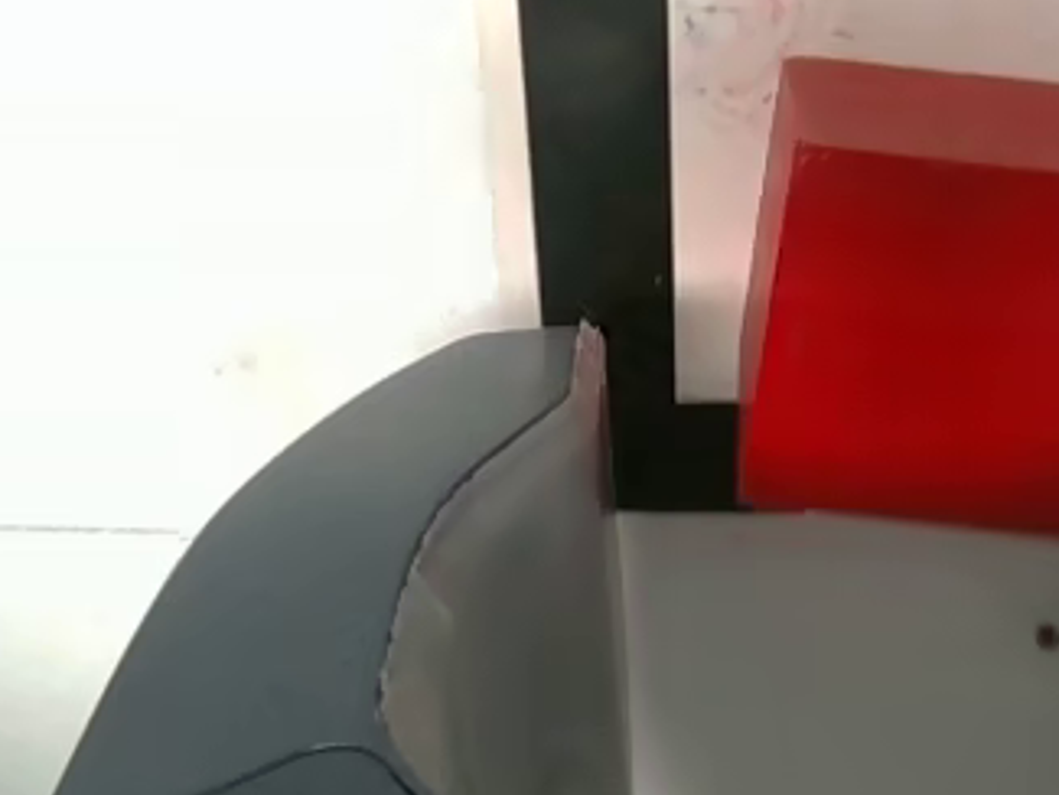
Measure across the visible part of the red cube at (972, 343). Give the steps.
Actual span ≈ 5.1 cm
Endpoints: (954, 523), (1000, 79)
Span in the image = √((1000 - 954)² + (523 - 79)²) = 446 px
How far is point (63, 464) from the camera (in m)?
0.19
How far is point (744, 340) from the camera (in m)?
0.16
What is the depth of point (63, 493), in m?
0.19
